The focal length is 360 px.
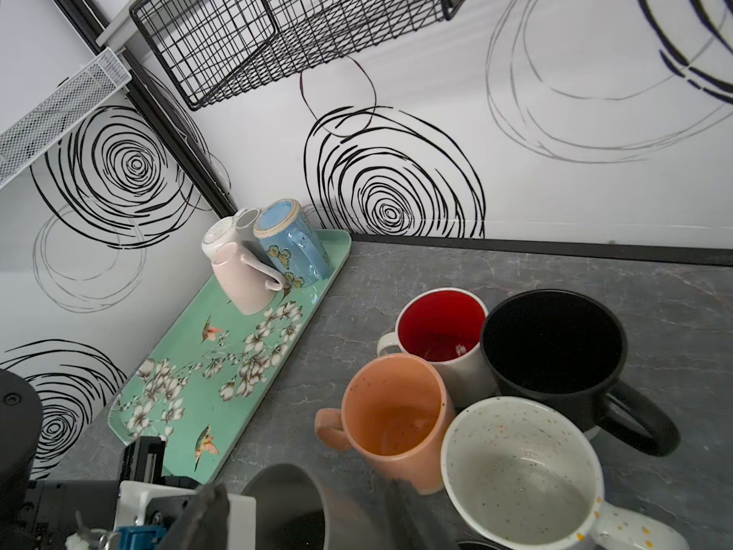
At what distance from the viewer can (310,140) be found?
596mm

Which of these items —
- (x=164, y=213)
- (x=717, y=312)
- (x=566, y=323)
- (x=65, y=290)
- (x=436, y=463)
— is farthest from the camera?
(x=164, y=213)

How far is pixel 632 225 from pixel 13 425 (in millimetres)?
543

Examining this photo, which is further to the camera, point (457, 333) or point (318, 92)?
point (318, 92)

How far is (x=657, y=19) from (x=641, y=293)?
21.4cm

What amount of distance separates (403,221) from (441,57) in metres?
0.24

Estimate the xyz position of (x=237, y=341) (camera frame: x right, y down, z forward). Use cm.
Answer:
(-21.4, 10.3, 56.6)

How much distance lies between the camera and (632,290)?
402 mm

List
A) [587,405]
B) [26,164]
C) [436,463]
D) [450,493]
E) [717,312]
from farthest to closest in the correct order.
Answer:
[26,164]
[717,312]
[436,463]
[587,405]
[450,493]

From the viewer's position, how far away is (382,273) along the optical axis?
1.808 feet

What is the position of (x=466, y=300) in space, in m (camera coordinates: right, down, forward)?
(0.091, 0.024, 0.369)

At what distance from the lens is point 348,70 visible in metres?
0.48

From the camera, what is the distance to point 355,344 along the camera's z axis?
1.573ft

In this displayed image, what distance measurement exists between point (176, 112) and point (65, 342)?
0.48 metres

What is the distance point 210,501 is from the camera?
0.08 m

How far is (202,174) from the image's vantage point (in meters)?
0.77

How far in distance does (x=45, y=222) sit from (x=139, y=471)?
59.6cm

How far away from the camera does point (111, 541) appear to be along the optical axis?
142mm

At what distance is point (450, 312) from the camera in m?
0.39

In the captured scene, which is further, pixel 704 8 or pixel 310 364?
pixel 310 364

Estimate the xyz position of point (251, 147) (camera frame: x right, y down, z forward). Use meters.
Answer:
(-0.226, -0.229, 0.681)

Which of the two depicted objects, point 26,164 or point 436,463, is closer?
point 436,463

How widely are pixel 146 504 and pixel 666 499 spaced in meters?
0.34
